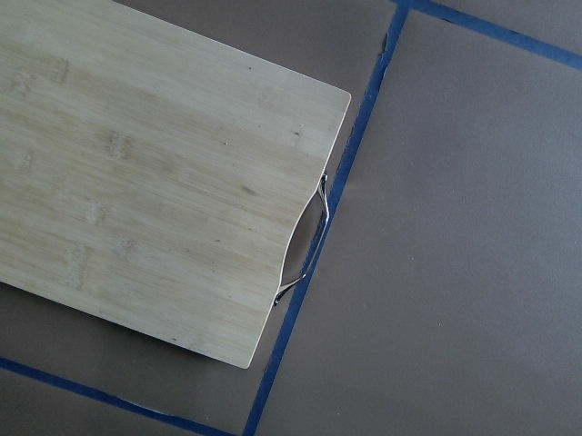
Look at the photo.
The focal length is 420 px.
**Question:** Estimate, in the real 3D scene, the distance from pixel 66,47 to pixel 25,379. Answer in inches. Round it.
**Answer:** 11

**Question:** Need depth of pixel 66,47 from the camera. Answer in inches. Round it.
**Answer:** 13

**Question:** How much distance separates the camera from pixel 220,380? Answer in inches. Round it.
**Answer:** 14

**Question:** Along the viewing direction, how far away is pixel 420,396? Answer in inches. Round it.
**Answer:** 14

**Question:** Along the viewing direction, how far away is pixel 25,379? Answer in inches. Round it.
**Answer:** 14

